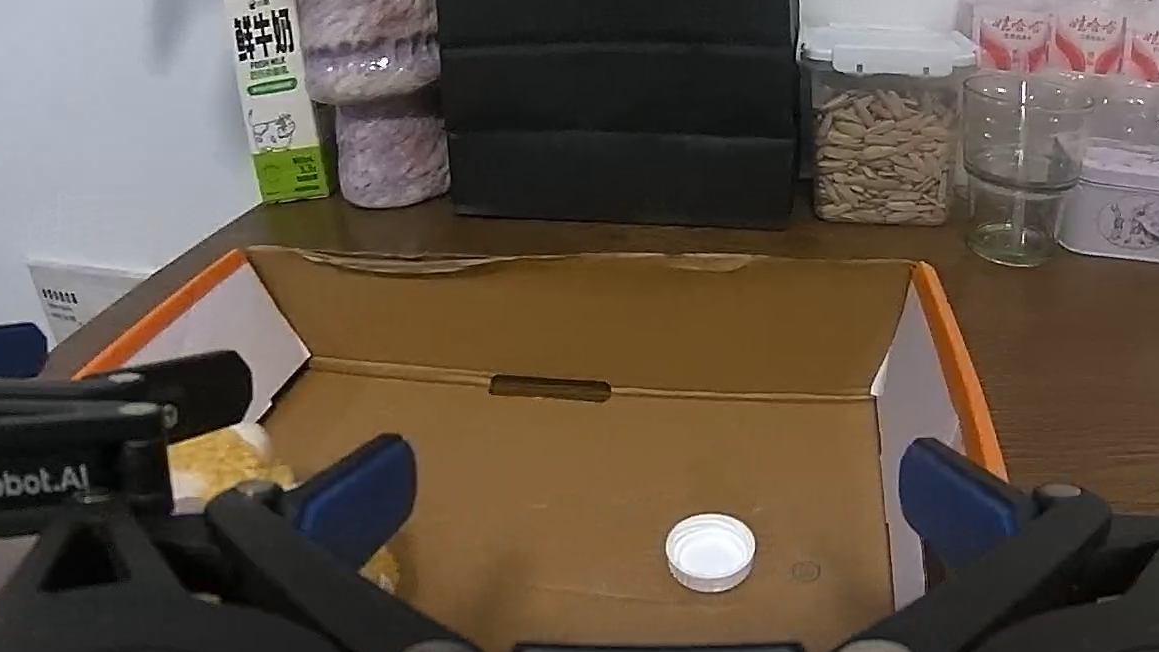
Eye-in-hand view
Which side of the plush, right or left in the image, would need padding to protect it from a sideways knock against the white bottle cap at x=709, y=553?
Right.
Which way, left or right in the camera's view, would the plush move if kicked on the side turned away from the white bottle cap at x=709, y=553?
Right.
